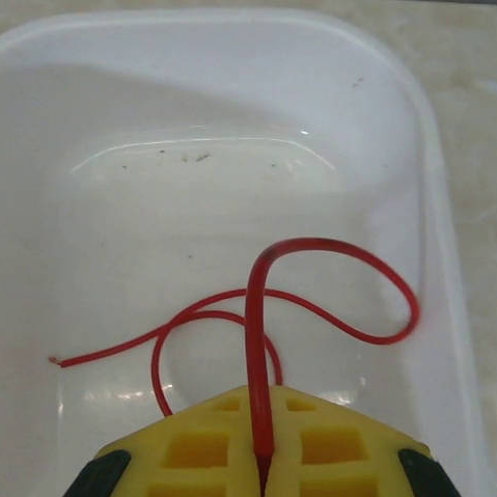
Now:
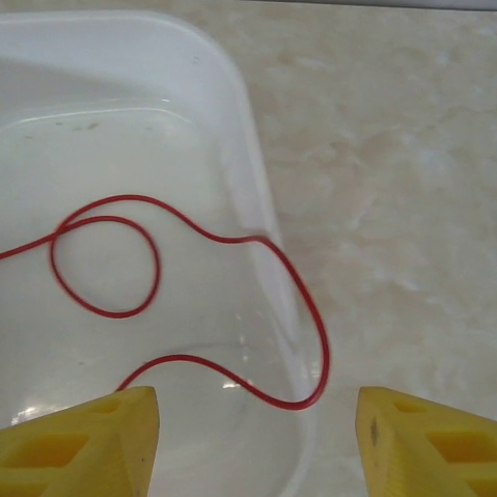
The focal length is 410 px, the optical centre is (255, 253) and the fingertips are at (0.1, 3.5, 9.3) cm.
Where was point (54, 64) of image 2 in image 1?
[166, 79]
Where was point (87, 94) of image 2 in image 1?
[201, 118]
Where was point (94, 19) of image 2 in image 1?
[230, 18]
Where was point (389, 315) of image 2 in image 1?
out of view
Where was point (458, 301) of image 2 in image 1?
out of view
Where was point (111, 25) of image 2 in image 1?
[251, 28]
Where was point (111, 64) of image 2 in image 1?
[239, 81]
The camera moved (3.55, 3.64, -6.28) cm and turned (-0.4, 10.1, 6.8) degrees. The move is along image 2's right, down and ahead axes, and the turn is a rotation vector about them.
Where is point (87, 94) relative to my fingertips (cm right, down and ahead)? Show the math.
Match in image 1: (201, 118)
Lens distortion: small
With the camera's turn undone = (201, 118) rotated by (0.4, -10.1, -6.8) degrees = (108, 121)
Parallax in y = 121 - 94 = 27 px
Pixels from centre = 121 - 253 = -132 px
Depth = (focal length · move down - pixels from centre · move ahead) / parallax = (410 · 3.64 - (-132) · (-6.28)) / 27 = (1492.4 - 828.96) / 27 = 663.44 / 27 = 24.6 cm
Right of the camera = (x - centre x) · depth / focal length = (87 - 255) · 24.6 / 410 = -10.1 cm
Down from the camera = (y - centre y) · depth / focal length = (94 - 253) · 24.6 / 410 = -9.5 cm
From the fingertips = (right, down, depth) - fingertips = (-10.1, -9.5, 24.6) - (0.1, 3.5, 9.3) = (-10.2, -13.0, 15.3) cm
Would closing now pinch that exact spot? no
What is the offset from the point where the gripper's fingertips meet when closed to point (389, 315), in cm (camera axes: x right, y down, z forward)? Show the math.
Match in image 1: out of view, so can't triangulate
Estimated depth ≈ 26.8 cm
Right of the camera = (x - centre x) · depth / focal length = (389 - 255) · 26.8 / 410 = 8.8 cm
Down from the camera = (y - centre y) · depth / focal length = (315 - 253) · 26.8 / 410 = 4.1 cm
From the fingertips = (right, down, depth) - fingertips = (8.8, 4.1, 26.8) - (0.1, 3.5, 9.3) = (8.7, 0.6, 17.5) cm
Would closing now pinch that exact spot? no
